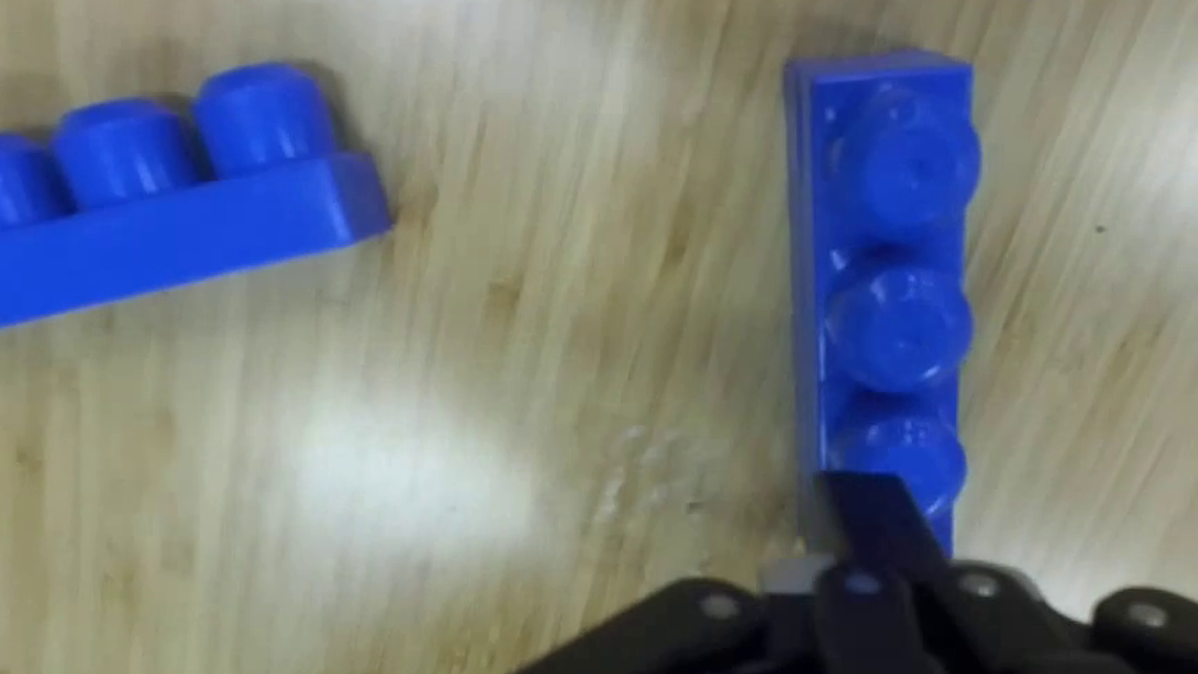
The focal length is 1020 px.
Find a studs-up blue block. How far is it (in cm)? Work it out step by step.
Pixel: (25, 231)
Edge pixels: (57, 129), (98, 304)
Apparent size = sqrt((98 - 57)^2 + (304 - 129)^2) = 180 px
True size: about 3.6 cm
Distance from the camera = focal length * true size / apparent size = 1020 * 3.6 / 180 = 20.4 cm
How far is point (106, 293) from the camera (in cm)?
21.6
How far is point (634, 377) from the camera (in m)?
0.260
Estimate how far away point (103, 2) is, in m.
0.222
